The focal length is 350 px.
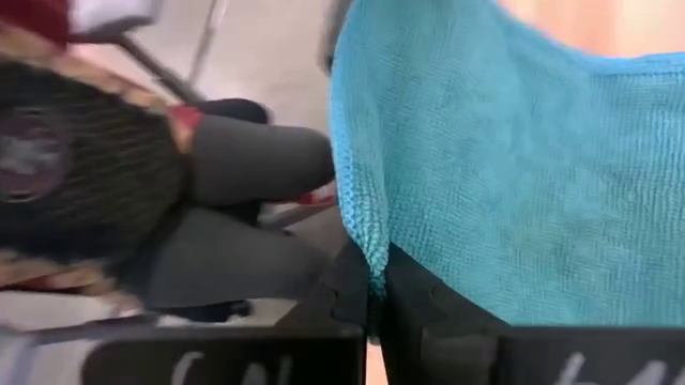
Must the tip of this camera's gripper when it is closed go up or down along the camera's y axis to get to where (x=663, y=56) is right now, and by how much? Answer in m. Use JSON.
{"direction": "up", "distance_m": 0.078}

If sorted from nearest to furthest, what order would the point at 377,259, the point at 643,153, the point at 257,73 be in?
the point at 377,259 → the point at 643,153 → the point at 257,73

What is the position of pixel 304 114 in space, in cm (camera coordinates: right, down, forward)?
(-15.0, -30.5, 134.5)

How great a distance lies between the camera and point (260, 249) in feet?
2.156

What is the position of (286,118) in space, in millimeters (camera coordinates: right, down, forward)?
(-226, -301, 1384)

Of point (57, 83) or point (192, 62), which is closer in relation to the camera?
point (57, 83)

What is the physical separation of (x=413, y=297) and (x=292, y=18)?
1682mm

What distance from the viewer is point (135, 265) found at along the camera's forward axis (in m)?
0.636

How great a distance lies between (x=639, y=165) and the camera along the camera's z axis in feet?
0.471

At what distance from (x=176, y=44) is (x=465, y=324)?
2235 millimetres

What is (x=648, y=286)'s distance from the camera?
136 mm

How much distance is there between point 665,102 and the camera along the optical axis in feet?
0.475

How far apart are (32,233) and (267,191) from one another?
0.380 meters

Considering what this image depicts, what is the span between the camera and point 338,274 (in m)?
0.076

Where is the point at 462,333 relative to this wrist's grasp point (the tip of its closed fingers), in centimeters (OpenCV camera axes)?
(0.5, -0.1, -6.5)

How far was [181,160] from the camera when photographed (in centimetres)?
66.9

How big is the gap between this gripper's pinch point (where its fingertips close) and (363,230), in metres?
0.018

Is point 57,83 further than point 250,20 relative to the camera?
No

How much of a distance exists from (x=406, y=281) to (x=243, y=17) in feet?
6.345

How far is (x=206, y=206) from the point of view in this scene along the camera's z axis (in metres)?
0.706

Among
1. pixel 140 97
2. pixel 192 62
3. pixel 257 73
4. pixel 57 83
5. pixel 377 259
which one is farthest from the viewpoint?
pixel 192 62

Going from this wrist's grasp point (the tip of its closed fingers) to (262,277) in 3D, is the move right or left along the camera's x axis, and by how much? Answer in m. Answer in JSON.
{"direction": "left", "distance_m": 0.159}

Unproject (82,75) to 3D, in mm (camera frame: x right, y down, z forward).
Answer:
(-455, -207, 602)

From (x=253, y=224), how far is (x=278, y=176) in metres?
0.133

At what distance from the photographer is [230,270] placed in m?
0.640

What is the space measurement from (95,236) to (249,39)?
1.312 m

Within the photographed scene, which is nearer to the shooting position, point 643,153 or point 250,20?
point 643,153
